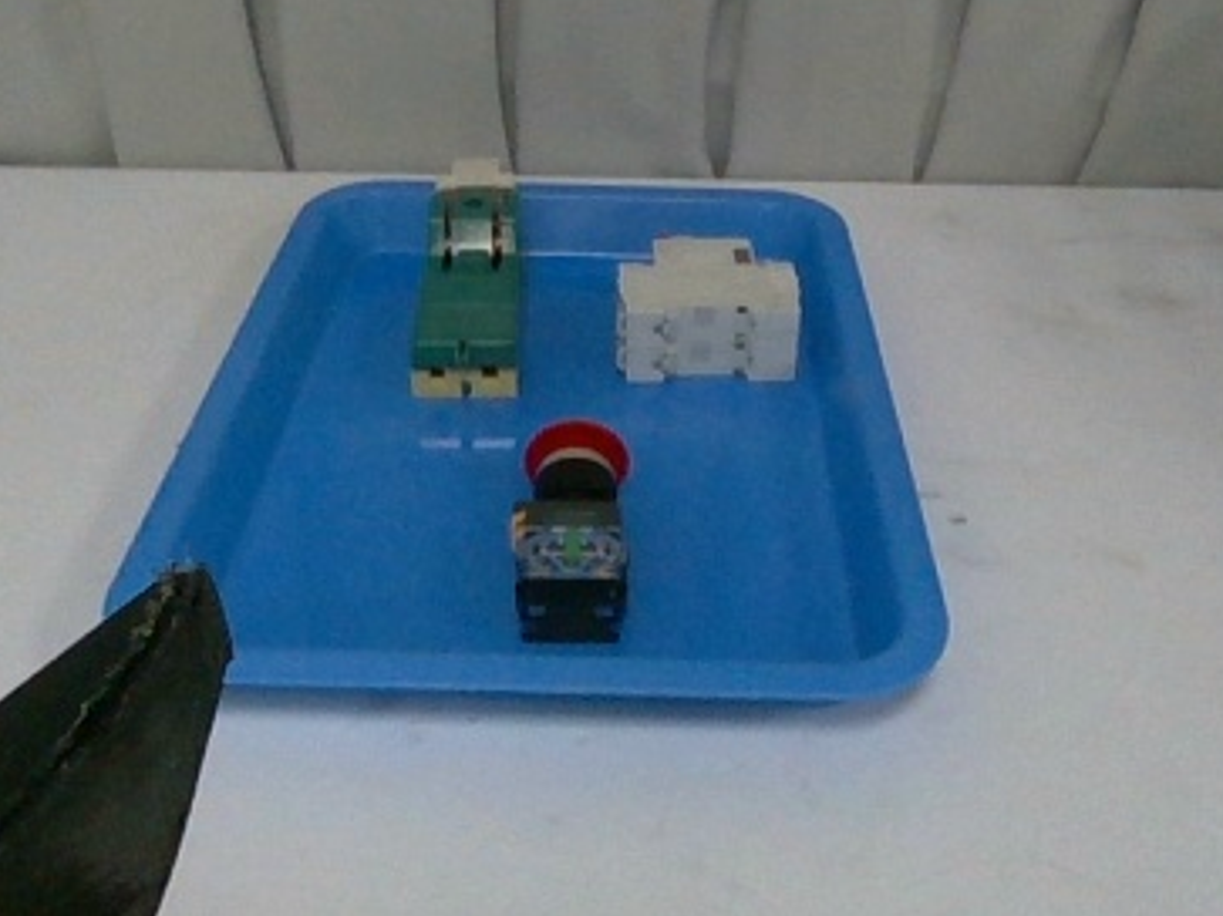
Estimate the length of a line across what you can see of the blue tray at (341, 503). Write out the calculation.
Actual size ≈ 26.4 cm
Edges: (191, 429), (902, 449)
Apparent size = sqrt((902 - 191)^2 + (449 - 429)^2) = 711 px
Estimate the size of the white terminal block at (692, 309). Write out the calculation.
Actual size ≈ 7.7 cm
Edges: (618, 309), (800, 309)
Apparent size = 800 - 618 = 182 px
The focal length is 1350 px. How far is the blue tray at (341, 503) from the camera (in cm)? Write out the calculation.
Depth = focal length * actual size / apparent size = 1350 * 26.4 / 711 = 50.1 cm
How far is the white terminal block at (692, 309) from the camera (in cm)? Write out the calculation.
Depth = focal length * actual size / apparent size = 1350 * 7.7 / 182 = 57.1 cm
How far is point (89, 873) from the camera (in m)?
0.081
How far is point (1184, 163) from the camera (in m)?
0.733
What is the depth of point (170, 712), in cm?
9.0
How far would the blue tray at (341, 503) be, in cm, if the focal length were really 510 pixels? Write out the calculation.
Depth = focal length * actual size / apparent size = 510 * 26.4 / 711 = 18.9 cm
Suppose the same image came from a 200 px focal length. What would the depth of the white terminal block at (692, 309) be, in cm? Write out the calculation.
Depth = focal length * actual size / apparent size = 200 * 7.7 / 182 = 8.5 cm
